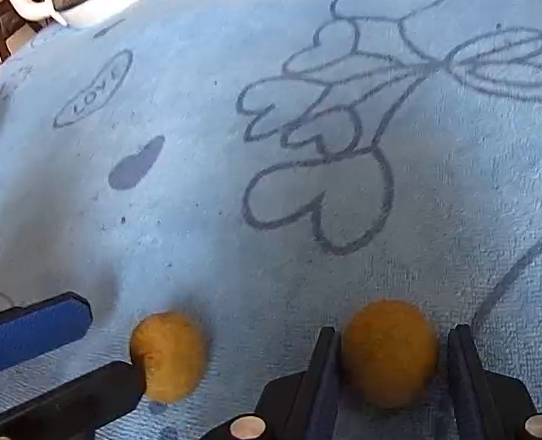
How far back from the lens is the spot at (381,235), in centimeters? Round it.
It's about 15 centimeters away.

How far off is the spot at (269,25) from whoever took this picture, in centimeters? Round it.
Close to 28 centimeters.

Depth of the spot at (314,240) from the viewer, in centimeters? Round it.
I'd estimate 16 centimeters.

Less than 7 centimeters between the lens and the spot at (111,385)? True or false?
false

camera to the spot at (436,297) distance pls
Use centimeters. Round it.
Its depth is about 13 centimeters.

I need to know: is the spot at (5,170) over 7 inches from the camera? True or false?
true

